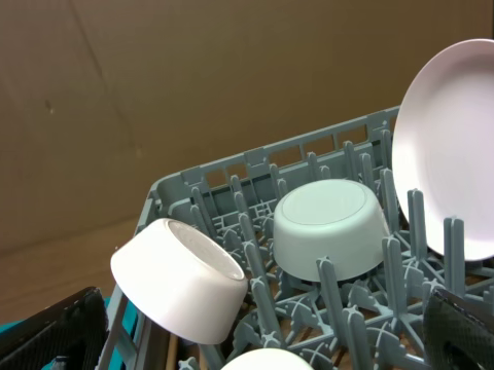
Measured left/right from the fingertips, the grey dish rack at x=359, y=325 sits 58 millimetres right.
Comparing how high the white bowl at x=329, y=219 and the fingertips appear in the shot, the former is higher.
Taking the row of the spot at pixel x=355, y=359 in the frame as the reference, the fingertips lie above it.
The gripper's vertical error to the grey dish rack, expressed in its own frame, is 92 millimetres down.
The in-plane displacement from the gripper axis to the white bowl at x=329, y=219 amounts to 55 millimetres right and 75 millimetres down.
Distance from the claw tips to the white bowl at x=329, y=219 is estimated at 199 millimetres.
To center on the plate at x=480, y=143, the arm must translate right.
